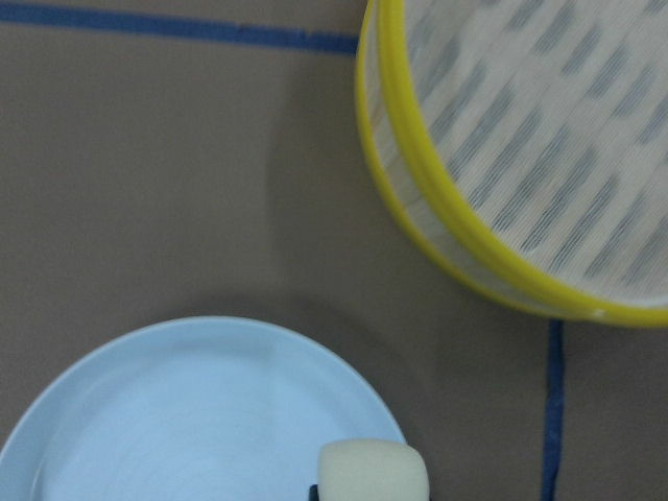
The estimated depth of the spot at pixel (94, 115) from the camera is 0.225 meters.
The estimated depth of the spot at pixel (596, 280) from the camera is 0.210 meters.
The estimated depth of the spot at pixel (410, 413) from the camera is 0.231 meters.
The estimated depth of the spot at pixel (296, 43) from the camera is 0.235 meters.
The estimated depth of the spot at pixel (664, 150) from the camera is 0.222 meters.
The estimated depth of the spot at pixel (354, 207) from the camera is 0.233 meters.
